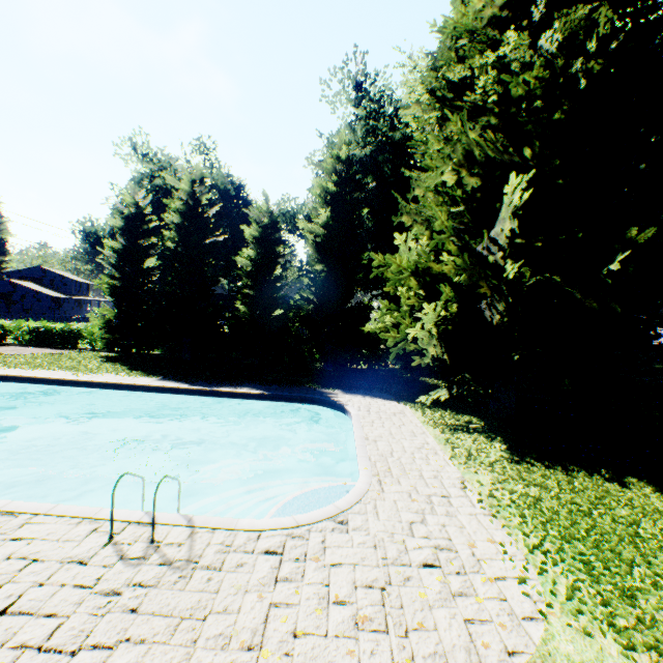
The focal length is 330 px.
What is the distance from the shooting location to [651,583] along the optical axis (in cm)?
506

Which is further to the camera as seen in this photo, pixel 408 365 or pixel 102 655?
pixel 408 365

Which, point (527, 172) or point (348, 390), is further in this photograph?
point (348, 390)

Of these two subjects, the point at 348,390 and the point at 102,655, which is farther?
the point at 348,390

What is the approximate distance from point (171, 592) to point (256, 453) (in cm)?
988

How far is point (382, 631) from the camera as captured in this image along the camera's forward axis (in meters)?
4.05

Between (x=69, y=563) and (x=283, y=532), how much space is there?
310 centimetres

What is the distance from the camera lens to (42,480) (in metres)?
11.6

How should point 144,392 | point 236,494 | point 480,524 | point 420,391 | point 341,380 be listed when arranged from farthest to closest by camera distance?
point 341,380 → point 420,391 → point 144,392 → point 236,494 → point 480,524

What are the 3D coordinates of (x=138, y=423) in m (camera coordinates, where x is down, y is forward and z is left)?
(4.43, 16.00, 9.32)

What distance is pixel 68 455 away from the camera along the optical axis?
13.7 metres

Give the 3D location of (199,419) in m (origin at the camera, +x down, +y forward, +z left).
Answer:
(4.21, 15.93, 6.35)

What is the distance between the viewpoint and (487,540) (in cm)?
594

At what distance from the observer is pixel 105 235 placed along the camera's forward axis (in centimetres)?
3781

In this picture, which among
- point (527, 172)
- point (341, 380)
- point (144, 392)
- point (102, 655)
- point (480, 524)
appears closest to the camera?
point (102, 655)

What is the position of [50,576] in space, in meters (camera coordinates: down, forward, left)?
(3.35, 4.53, 3.84)

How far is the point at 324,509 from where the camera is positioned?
21.3ft

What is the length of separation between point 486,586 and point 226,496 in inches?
297

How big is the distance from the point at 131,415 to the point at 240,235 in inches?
1263

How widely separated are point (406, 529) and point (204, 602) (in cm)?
352

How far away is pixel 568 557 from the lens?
18.5 ft

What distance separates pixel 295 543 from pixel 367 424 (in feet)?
22.7

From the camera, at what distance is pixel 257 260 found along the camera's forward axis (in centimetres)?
2303
